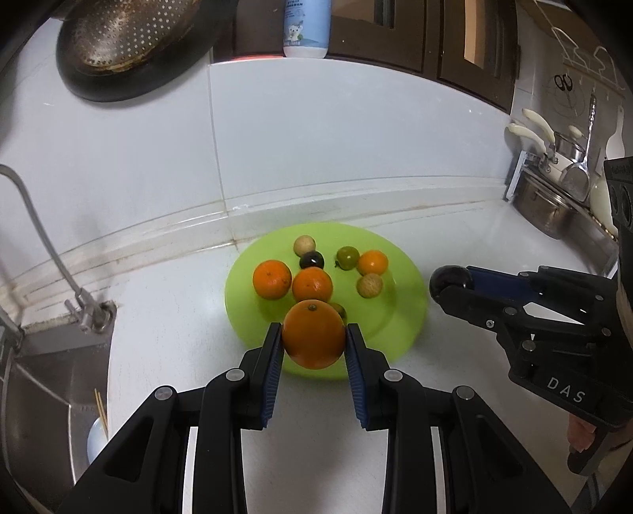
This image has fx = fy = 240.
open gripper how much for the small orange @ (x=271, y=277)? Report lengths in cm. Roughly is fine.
4cm wide.
